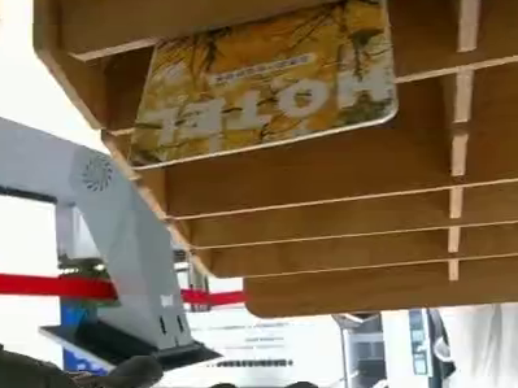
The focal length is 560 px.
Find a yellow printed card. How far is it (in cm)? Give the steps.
Pixel: (271, 82)
Edges: (140, 108), (391, 55)
Span in the image = sqrt((391 - 140)**2 + (108 - 55)**2) = 257 px
True span ~ 5.3 cm
Distance from the camera = focal length * true span / span in the image = 560 * 5.3 / 257 = 11.5 cm
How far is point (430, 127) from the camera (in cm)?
18.1
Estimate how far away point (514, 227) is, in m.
0.21
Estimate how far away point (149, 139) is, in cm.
11.7
